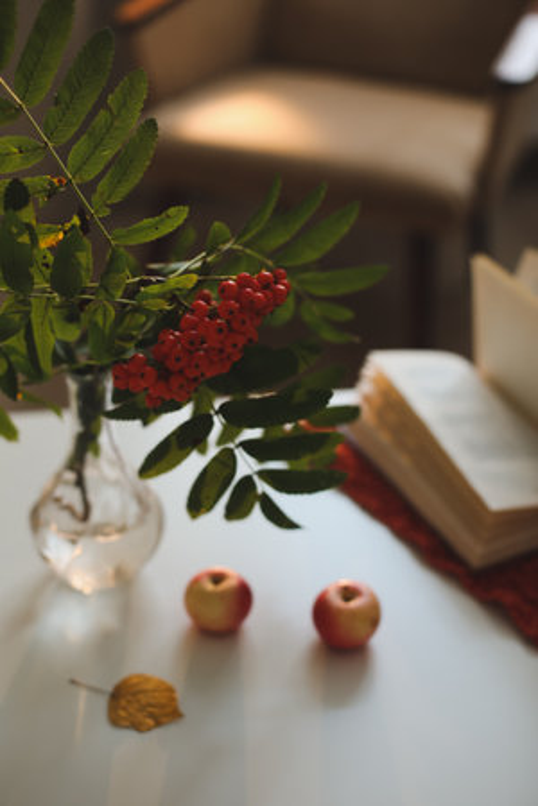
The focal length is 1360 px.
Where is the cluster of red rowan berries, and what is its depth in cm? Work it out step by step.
Pixel: (203, 339)
Edge pixels: (133, 393), (286, 273)
Size in pixels = √((286 − 133)² + (393 − 273)²) = 194 px
Real size ≈ 10.6 cm
Depth = focal length × real size / size in pixels = 1360 × 10.6 / 194 = 74.3 cm
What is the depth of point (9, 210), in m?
0.72
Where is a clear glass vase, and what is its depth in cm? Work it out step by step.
Pixel: (95, 502)
Edge pixels: (88, 373), (99, 590)
Size in pixels = √((99 − 88)² + (590 − 373)²) = 217 px
Real size ≈ 15.0 cm
Depth = focal length × real size / size in pixels = 1360 × 15.0 / 217 = 94.0 cm
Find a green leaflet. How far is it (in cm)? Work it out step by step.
Pixel: (79, 88)
Edge pixels: (52, 142), (110, 31)
Size in pixels = √((110 − 52)² + (142 − 31)²) = 125 px
Real size ≈ 6.7 cm
Depth = focal length × real size / size in pixels = 1360 × 6.7 / 125 = 72.9 cm
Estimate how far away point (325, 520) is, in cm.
105.5
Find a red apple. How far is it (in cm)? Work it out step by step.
Pixel: (347, 613)
Edge pixels: (334, 647), (357, 583)
Size in pixels = √((357 − 334)² + (647 − 583)²) = 68 px
Real size ≈ 4.6 cm
Depth = focal length × real size / size in pixels = 1360 × 4.6 / 68 = 92.0 cm
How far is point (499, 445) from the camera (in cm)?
105.6
